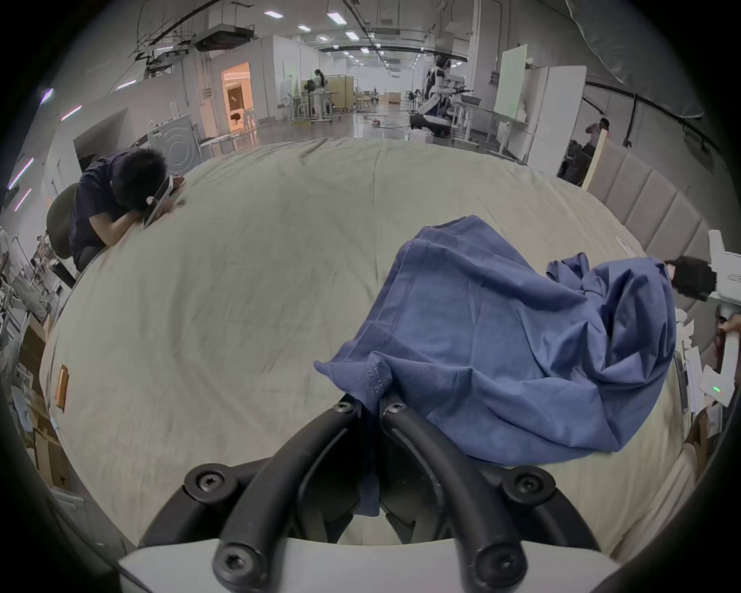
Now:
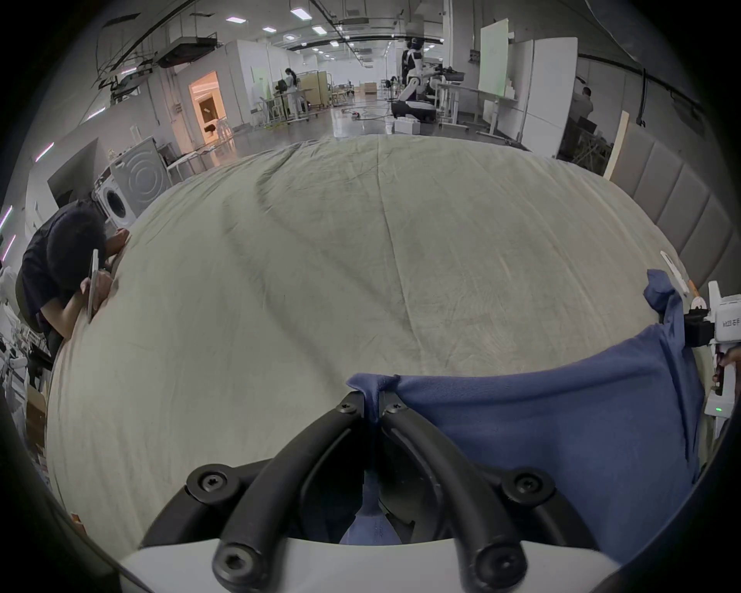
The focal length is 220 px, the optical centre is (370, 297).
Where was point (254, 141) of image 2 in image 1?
[276, 135]
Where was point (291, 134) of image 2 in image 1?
[313, 133]
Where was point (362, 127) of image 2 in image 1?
[381, 134]
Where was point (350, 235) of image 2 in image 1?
[356, 181]
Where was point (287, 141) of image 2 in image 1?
[310, 137]
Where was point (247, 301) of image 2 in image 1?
[299, 198]
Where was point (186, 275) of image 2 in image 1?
[255, 191]
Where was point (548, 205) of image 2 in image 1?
[492, 184]
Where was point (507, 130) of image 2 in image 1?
[516, 151]
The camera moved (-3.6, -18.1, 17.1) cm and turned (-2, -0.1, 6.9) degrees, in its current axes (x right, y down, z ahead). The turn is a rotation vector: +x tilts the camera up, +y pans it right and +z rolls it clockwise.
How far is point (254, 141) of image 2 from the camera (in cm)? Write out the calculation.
In image 1: (276, 135)
Lens distortion: too large to triangulate
Depth by eye ≈ 303.0 cm
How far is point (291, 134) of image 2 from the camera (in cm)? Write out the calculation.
In image 1: (313, 133)
Lens distortion: too large to triangulate
Depth by eye ≈ 285.3 cm
